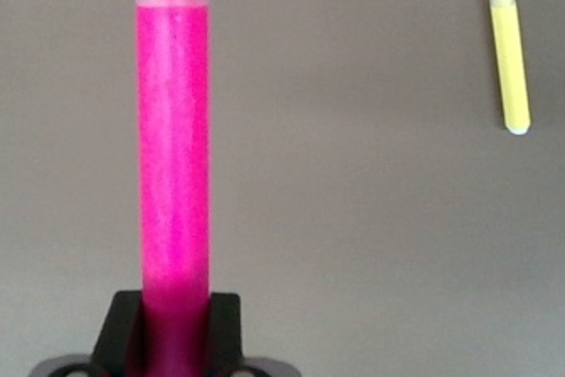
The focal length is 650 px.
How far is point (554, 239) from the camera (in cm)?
49.6
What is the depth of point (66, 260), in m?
0.529
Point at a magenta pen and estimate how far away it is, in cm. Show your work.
Position in the image: (172, 147)
Opposite edges: (138, 123), (209, 123)
Apparent size = 209 − 138 = 71 px
Real size ≈ 1.5 cm
Depth = focal length × real size ÷ apparent size = 650 × 1.5 ÷ 71 = 13.7 cm
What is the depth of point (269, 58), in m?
0.446
